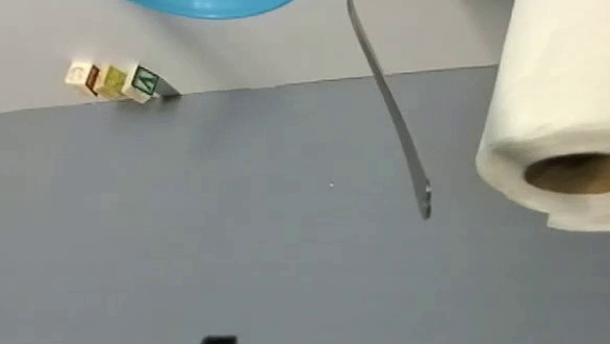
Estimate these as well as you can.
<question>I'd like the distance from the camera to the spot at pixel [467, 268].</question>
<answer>I'd estimate 27.1 in.</answer>
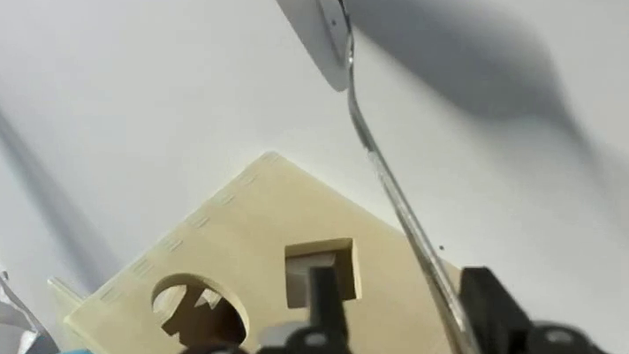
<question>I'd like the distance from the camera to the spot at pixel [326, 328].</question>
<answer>I'd estimate 5.1 in.</answer>
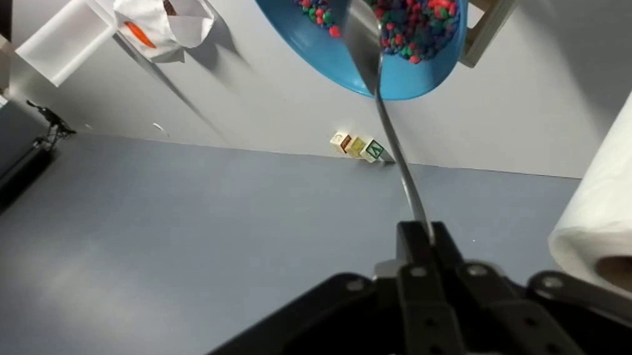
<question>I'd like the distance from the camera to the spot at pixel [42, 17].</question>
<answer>I'd estimate 65.8 in.</answer>
